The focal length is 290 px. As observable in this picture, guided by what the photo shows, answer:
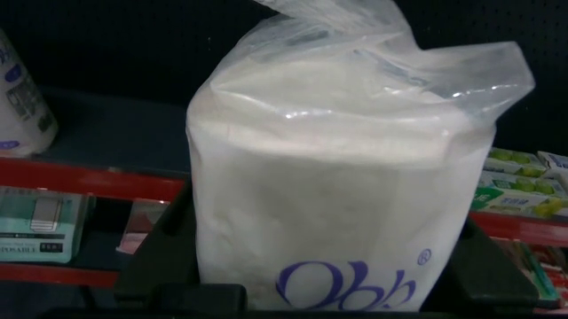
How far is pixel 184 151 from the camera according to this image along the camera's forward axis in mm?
411

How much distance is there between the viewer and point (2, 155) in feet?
1.137

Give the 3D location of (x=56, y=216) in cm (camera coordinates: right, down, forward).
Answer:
(-52.5, 13.3, 66.1)

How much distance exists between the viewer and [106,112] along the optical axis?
1.416 feet

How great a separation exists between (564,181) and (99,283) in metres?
0.942

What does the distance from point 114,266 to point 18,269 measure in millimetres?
199

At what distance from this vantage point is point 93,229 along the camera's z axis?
729 millimetres

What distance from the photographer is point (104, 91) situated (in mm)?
475

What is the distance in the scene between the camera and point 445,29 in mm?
505

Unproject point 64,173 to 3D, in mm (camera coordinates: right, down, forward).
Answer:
(-280, 18, 366)

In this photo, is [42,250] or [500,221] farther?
[42,250]

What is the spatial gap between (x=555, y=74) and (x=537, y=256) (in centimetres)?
65.9

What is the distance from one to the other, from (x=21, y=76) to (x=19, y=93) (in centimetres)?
1.9

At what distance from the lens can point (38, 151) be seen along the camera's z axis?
36.3 centimetres

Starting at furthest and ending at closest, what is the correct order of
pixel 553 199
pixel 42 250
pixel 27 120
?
pixel 42 250 > pixel 553 199 > pixel 27 120

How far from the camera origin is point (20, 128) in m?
0.330

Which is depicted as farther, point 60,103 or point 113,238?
point 113,238

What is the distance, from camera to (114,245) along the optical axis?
0.717 metres

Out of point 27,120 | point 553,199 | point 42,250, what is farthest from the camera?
point 42,250

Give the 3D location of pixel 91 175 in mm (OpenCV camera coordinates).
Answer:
(-247, 20, 370)

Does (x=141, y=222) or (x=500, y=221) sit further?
(x=141, y=222)

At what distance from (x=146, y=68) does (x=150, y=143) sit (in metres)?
0.162

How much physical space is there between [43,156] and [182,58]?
251 mm
